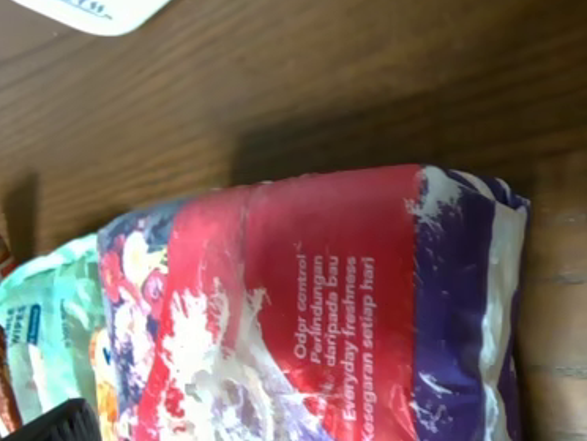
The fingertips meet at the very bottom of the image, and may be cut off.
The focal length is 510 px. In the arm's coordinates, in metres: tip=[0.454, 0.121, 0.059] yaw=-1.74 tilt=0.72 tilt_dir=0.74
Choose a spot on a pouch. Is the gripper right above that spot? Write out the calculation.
Pouch: at (347, 340)
Going straight down, the gripper lands at: (371, 415)
Gap right in the picture ≈ -0.005 m
Gap up in the picture ≈ 0.014 m
Picture right, in the arm's axes = (cos(yaw), sin(yaw)) = (cos(-1.74), sin(-1.74)) = (-0.168, -0.986)
Picture up, in the arm's axes = (-sin(yaw), cos(yaw)) = (0.986, -0.168)
Move = gap right * picture right + gap up * picture up = -0.005 * (-0.168, -0.986) + 0.014 * (0.986, -0.168) = (0.015, 0.003) m
Target = tip + move = (0.454, 0.121) + (0.015, 0.003) = (0.469, 0.124) m
Distance to move = sqrt(0.015^2 + 0.003^2) = 0.015 m
Lined up (within 0.02 m)? 0.015 < 0.02, so yes
